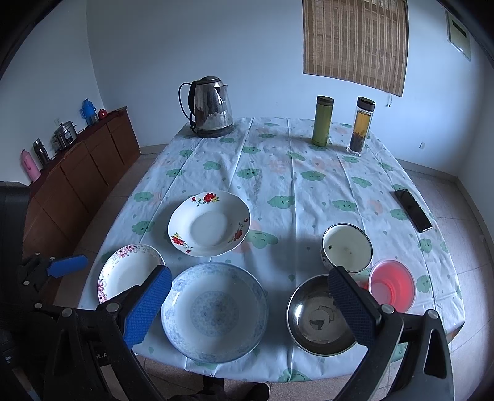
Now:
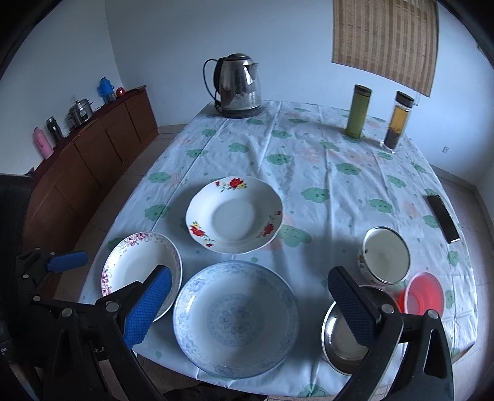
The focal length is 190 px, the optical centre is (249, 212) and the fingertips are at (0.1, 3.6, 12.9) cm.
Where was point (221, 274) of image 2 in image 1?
[199, 275]
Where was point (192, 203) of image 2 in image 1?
[173, 217]
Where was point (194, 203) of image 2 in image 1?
[174, 217]
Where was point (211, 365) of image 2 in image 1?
[196, 353]
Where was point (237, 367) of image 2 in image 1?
[218, 354]
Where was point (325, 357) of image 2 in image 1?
[293, 340]
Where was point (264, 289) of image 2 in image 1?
[237, 285]
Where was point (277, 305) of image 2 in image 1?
[249, 298]
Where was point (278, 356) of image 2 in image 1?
[252, 342]
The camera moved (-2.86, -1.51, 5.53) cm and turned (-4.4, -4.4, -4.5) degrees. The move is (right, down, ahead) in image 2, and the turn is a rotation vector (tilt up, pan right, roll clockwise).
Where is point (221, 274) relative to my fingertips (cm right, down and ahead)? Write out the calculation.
Match in image 1: (199, 275)
Lens distortion: small
Corrected for the turn = (199, 275) rotated by (4.4, 4.4, 4.5) degrees = (211, 255)
Parallax in y = 255 - 274 = -19 px
Pixels from centre = 255 - 212 = 43 px
Depth = (focal length · move down - pixels from centre · move ahead) / parallax = (190 · (-1.51) - 43 · 5.53) / (-19) = (-286.9 - 237.79) / (-19) = -524.69 / (-19) = 27.6 cm
Right of the camera ≈ -4.2 cm
Down from the camera ≈ 9.5 cm
From the fingertips = (right, down, depth) - fingertips = (-4.2, 9.5, 27.6) - (0.1, 3.6, 12.9) = (-4.3, 5.9, 14.7) cm
Between the fingers? no
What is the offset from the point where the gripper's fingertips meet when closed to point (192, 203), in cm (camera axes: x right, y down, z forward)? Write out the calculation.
Match in image 1: (173, 217)
Lens distortion: small
Corrected for the turn = (173, 217) rotated by (4.4, 4.4, 4.5) degrees = (190, 197)
Parallax in y = 197 - 203 = -6 px, too small to triangulate
Estimated depth ≈ 36.2 cm
Right of the camera ≈ -11.1 cm
Down from the camera ≈ -1.7 cm
From the fingertips = (right, down, depth) - fingertips = (-11.1, -1.7, 36.2) - (0.1, 3.6, 12.9) = (-11.2, -5.3, 23.3) cm
Between the fingers? no
